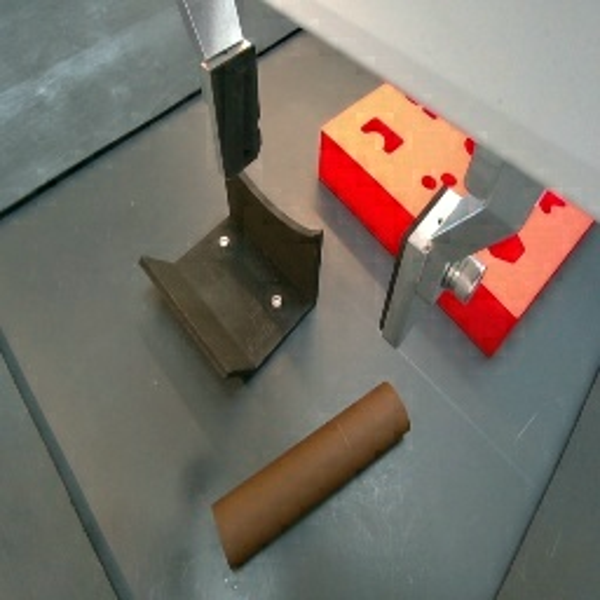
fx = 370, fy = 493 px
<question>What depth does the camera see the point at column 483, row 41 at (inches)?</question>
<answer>2.5 inches</answer>
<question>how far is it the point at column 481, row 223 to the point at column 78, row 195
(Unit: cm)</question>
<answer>42.9 centimeters</answer>
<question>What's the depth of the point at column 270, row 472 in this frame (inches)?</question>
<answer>10.2 inches</answer>
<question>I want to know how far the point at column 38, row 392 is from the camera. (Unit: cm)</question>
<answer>30.4 centimeters</answer>
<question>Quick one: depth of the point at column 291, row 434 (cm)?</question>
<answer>29.2 centimeters</answer>
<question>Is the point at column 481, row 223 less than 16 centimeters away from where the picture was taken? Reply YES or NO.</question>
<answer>YES</answer>
